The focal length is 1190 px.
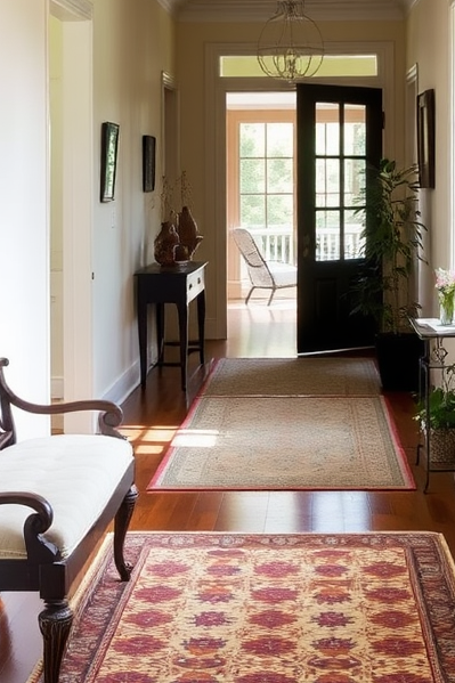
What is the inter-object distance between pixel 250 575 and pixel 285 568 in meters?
0.16

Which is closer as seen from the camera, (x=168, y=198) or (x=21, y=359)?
(x=21, y=359)

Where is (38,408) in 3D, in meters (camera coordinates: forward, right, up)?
(4.38, -0.69, -0.24)

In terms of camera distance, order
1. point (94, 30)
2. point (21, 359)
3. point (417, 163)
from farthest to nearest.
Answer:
point (417, 163) → point (94, 30) → point (21, 359)

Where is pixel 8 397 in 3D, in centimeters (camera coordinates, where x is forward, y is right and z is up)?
(435, -79, -20)

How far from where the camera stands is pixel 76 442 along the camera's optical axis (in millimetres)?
4222

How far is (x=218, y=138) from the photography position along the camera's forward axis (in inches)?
400

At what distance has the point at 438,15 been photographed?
24.9 feet

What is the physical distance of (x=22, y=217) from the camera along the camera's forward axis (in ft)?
15.9

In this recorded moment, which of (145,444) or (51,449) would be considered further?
(145,444)

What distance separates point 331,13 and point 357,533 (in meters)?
6.07

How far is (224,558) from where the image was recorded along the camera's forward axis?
4.72 metres

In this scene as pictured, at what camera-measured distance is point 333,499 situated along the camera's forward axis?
552 cm

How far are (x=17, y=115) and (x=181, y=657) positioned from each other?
87.6 inches

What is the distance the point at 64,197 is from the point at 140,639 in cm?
319

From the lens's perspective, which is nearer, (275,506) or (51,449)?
(51,449)

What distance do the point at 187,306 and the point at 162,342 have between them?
1.24 ft

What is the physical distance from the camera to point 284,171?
14.7m

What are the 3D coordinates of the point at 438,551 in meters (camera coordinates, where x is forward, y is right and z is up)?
(4.75, 0.83, -0.83)

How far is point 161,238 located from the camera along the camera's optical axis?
8.51m

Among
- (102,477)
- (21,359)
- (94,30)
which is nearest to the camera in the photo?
(102,477)

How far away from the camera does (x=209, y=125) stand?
401 inches

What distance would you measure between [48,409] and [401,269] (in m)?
5.07
